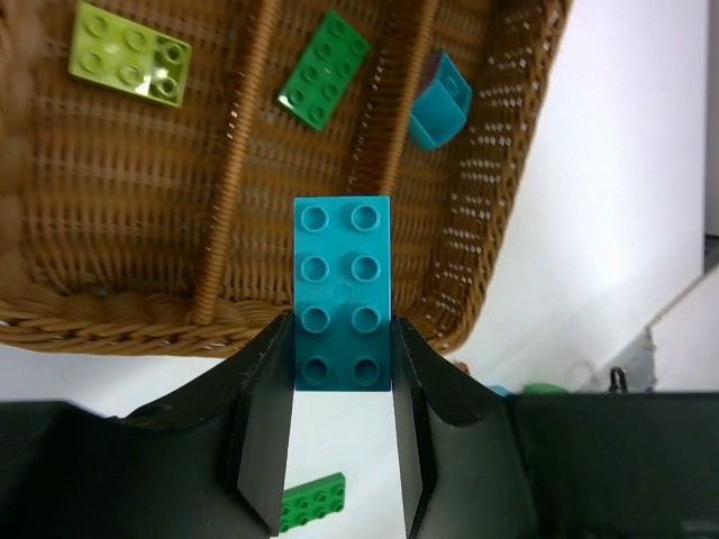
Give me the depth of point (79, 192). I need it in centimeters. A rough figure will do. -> I'd say 23 centimeters.
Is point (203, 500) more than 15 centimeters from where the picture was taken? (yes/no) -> no
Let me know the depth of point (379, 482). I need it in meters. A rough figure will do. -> Point (379, 482) sits about 0.40 meters away.
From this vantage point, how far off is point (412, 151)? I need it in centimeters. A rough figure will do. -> It's roughly 32 centimeters from the lens.
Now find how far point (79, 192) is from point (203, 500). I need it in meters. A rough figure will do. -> roughly 0.22 meters
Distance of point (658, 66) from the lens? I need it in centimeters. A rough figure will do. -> That's 45 centimeters.
